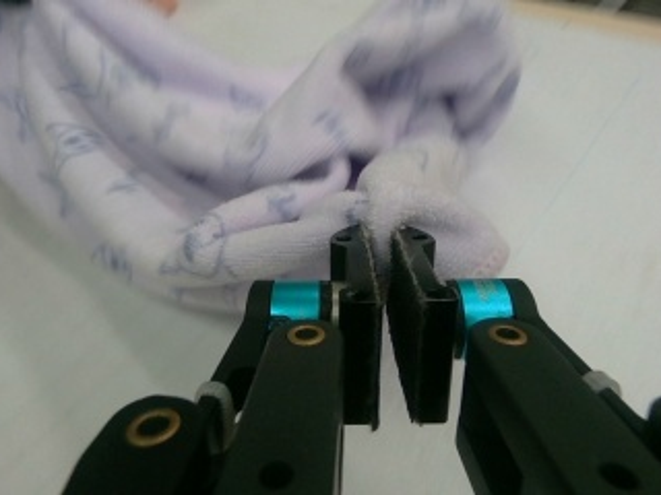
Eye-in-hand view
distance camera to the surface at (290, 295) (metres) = 0.083
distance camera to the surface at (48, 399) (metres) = 0.200
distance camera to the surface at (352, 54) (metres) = 0.168
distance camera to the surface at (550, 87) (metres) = 0.294
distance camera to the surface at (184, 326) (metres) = 0.213
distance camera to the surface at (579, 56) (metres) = 0.311
